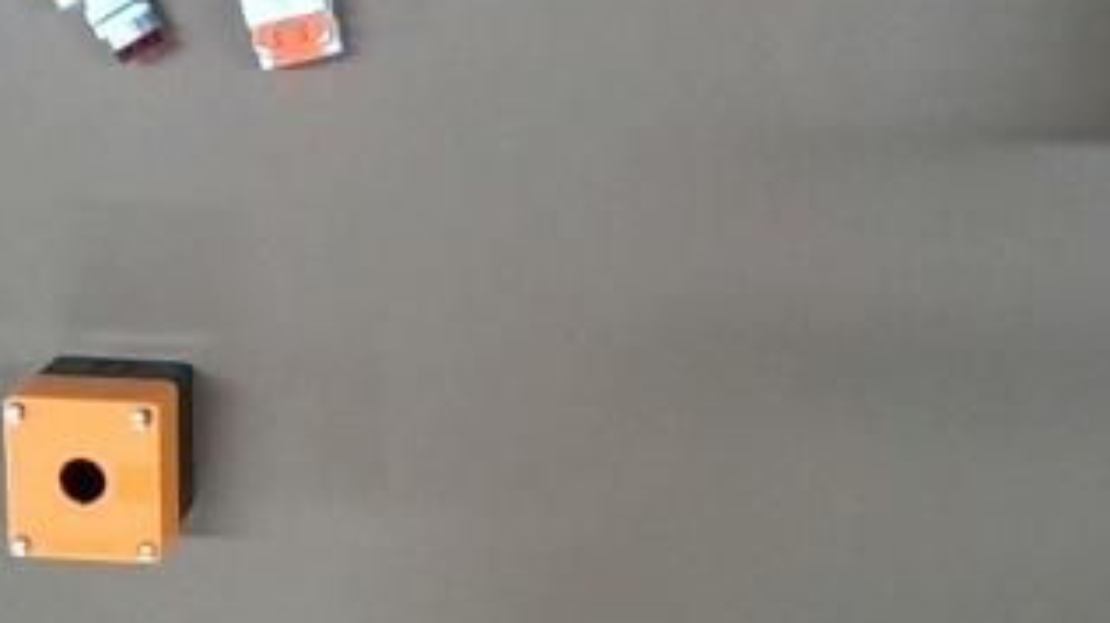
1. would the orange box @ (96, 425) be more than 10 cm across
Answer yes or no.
No.
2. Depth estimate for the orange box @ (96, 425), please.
About 60.8 cm from the camera.
